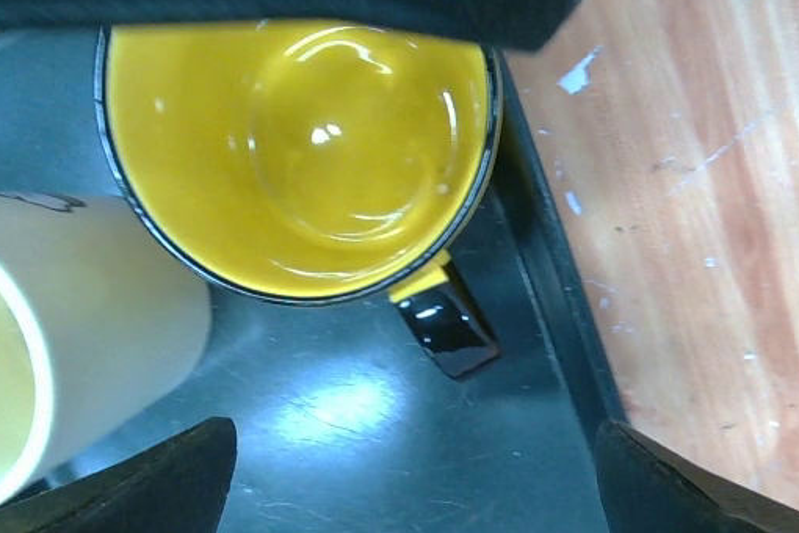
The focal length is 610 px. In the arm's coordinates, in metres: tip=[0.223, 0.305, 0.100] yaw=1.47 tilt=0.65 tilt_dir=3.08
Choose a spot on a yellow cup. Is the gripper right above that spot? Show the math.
Yellow cup: pixel (306, 162)
Spot straight below the gripper: (429, 357)
Offset right in the image ≈ -0.042 m
Offset up in the image ≈ 0.070 m
Image right, in the arm's axes = (cos(yaw), sin(yaw)) = (cos(1.47), sin(1.47)) = (0.101, 0.995)
Image up, in the arm's axes = (-sin(yaw), cos(yaw)) = (-0.995, 0.101)
Move = offset right * image right + offset up * image up = -0.042 * (0.101, 0.995) + 0.070 * (-0.995, 0.101) = (-0.074, -0.035) m
Goal = tip + move = (0.223, 0.305) + (-0.074, -0.035) = (0.149, 0.270) m
Length of the move = sqrt((-0.074)^2 + (-0.035)^2) = 0.082 m
Lined up (within 0.02 m)? 0.082 >= 0.02, so no
